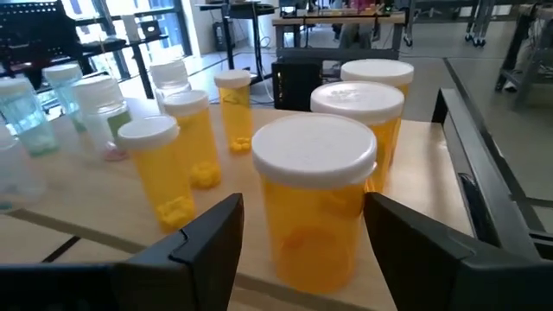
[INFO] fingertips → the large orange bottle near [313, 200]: 1.8 cm
